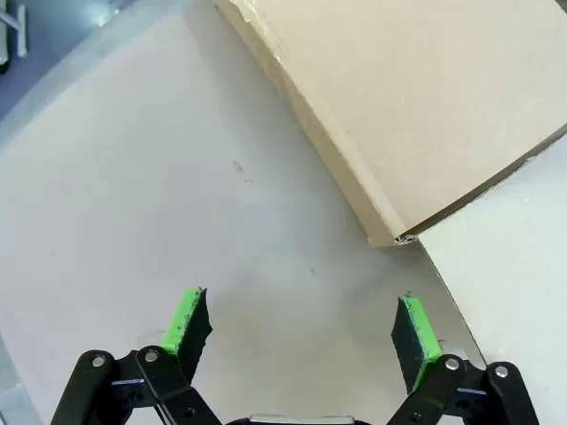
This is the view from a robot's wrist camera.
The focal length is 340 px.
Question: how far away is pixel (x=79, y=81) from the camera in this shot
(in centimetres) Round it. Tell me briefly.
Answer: Relative to the camera, pixel (x=79, y=81) sits at a depth of 29 centimetres.

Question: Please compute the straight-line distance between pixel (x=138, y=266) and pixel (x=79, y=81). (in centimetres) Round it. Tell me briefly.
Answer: Pixel (x=79, y=81) lies at a distance from pixel (x=138, y=266) of about 20 centimetres.

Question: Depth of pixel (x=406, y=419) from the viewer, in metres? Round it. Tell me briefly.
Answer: The range from the camera to pixel (x=406, y=419) is 0.07 metres.

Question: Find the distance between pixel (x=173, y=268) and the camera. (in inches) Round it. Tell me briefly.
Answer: In this image, the depth of pixel (x=173, y=268) is roughly 10 inches.

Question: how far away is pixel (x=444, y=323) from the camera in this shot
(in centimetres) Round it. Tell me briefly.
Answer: From the lens, pixel (x=444, y=323) is about 22 centimetres away.

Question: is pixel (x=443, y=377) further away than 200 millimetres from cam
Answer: No

